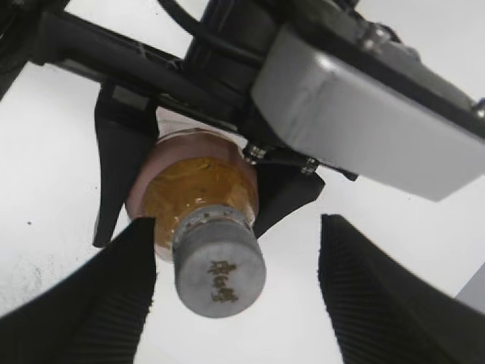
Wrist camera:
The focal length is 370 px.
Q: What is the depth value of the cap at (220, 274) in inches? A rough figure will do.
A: 5
